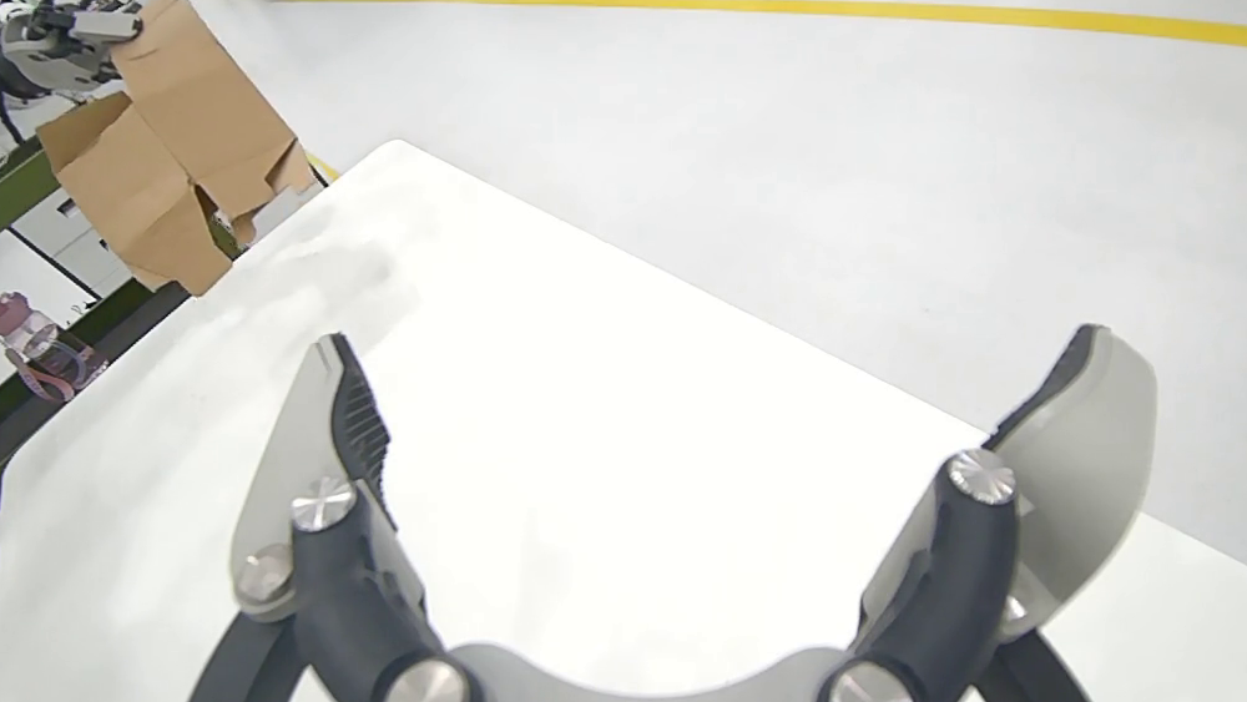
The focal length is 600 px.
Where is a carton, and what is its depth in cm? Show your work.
Location: (190, 146)
Opposite edges: (87, 218), (254, 85)
Size in the image = √((254 − 87)² + (218 − 85)²) = 213 px
Actual size ≈ 15.8 cm
Depth = focal length × actual size / size in the image = 600 × 15.8 / 213 = 44.5 cm
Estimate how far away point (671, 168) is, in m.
1.60
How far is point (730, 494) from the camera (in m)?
0.32
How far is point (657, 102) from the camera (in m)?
1.85
